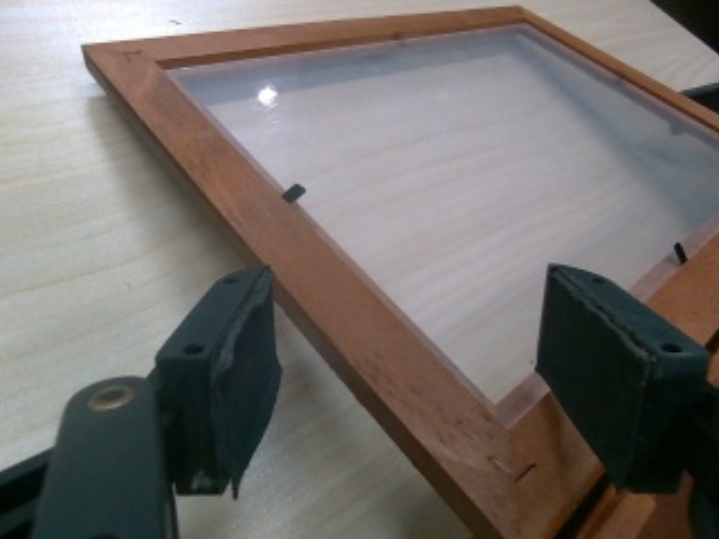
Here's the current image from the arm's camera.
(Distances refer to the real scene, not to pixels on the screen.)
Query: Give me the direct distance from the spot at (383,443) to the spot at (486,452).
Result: 5.4 cm
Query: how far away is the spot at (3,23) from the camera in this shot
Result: 17.9 cm
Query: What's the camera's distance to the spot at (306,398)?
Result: 13.7 cm
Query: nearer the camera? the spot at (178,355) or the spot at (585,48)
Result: The spot at (178,355)
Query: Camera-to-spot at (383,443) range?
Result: 13.7 cm
